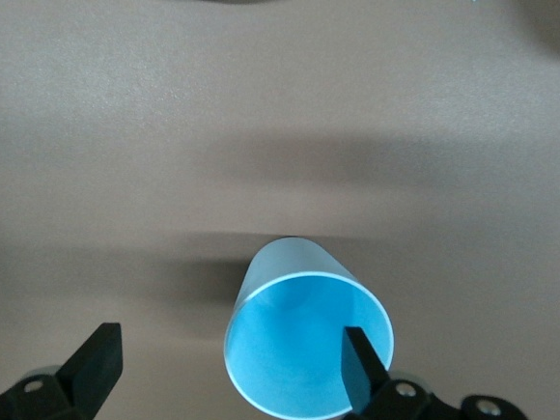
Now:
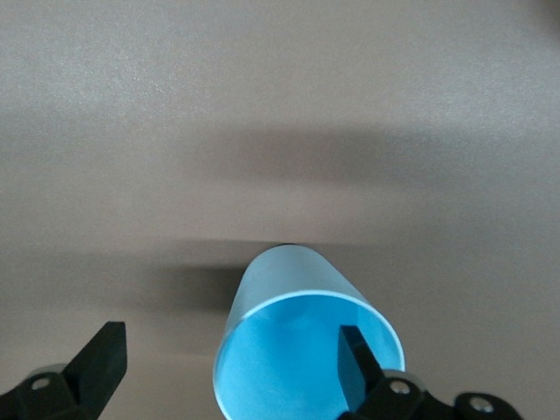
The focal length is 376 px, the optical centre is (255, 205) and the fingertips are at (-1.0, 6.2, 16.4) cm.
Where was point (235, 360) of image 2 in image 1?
[243, 337]
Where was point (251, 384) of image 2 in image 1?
[258, 362]
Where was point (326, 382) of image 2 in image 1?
[325, 360]
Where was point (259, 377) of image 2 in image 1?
[265, 355]
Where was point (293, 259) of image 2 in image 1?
[295, 248]
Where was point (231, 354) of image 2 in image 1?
[239, 332]
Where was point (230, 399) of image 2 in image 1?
[240, 374]
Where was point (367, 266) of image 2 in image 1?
[364, 258]
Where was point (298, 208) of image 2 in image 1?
[300, 203]
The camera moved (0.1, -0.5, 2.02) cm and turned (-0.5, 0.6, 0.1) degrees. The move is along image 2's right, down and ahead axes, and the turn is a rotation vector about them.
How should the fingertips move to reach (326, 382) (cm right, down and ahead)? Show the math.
In image 1: (325, 360)
Lens distortion: small
Corrected for the turn = (325, 360) rotated by (0.5, -0.6, -0.1) degrees = (321, 356)
Shift in y = 356 - 382 = -26 px
Pixels from centre = 356 - 205 = 151 px
Depth = (focal length · move down - pixels from centre · move ahead) / shift = (376 · (-0.5) - 151 · 2.02) / (-26) = (-188 - 305.02) / (-26) = -493.02 / (-26) = 19.0 cm
Right of the camera ≈ 3.6 cm
Down from the camera ≈ 9.1 cm
From the fingertips = (right, down, depth) - fingertips = (3.6, 9.1, 19.0) - (-1.0, 6.2, 16.4) = (4.6, 2.9, 2.6) cm
If I closed now, would that point be between the fingertips? no
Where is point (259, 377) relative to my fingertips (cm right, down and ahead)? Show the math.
In image 1: (265, 355)
Lens distortion: small
Corrected for the turn = (265, 355) rotated by (0.5, -0.6, -0.1) degrees = (261, 351)
Shift in y = 351 - 377 = -26 px
Pixels from centre = 351 - 205 = 146 px
Depth = (focal length · move down - pixels from centre · move ahead) / shift = (376 · (-0.5) - 146 · 2.02) / (-26) = (-188 - 294.92) / (-26) = -482.92 / (-26) = 18.6 cm
Right of the camera = (x - centre x) · depth / focal length = (259 - 255) · 18.6 / 376 = 0.2 cm
Down from the camera = (y - centre y) · depth / focal length = (377 - 205) · 18.6 / 376 = 8.5 cm
From the fingertips = (right, down, depth) - fingertips = (0.2, 8.5, 18.6) - (-1.0, 6.2, 16.4) = (1.2, 2.3, 2.2) cm
If I closed now, would that point be between the fingertips? no
